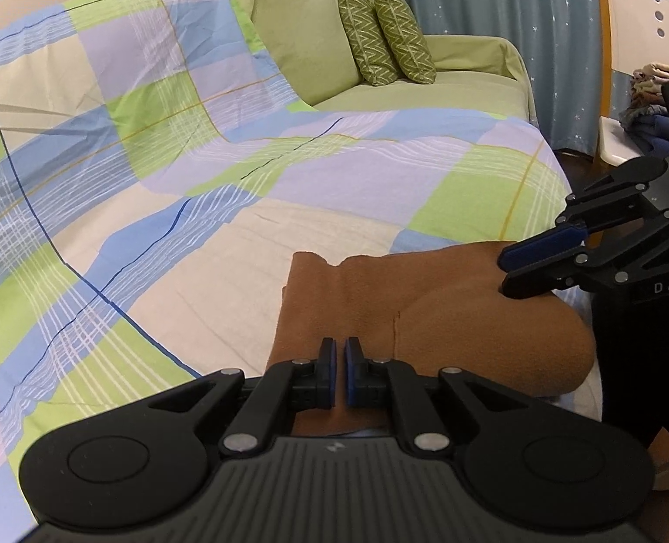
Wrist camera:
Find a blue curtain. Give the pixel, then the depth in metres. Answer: x=502, y=18, 0.945 m
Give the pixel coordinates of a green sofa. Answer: x=445, y=93
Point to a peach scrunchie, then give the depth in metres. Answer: I can't see the peach scrunchie here.
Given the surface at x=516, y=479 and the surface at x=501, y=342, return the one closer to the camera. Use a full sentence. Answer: Looking at the surface at x=516, y=479 and the surface at x=501, y=342, the camera sits closer to the surface at x=516, y=479.
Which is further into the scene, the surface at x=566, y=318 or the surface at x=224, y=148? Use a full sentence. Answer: Of the surface at x=566, y=318 and the surface at x=224, y=148, the more distant from the viewpoint is the surface at x=224, y=148.
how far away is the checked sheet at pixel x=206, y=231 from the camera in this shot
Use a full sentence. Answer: The checked sheet at pixel x=206, y=231 is at a depth of 0.275 m.
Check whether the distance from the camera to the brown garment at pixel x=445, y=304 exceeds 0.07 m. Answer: yep
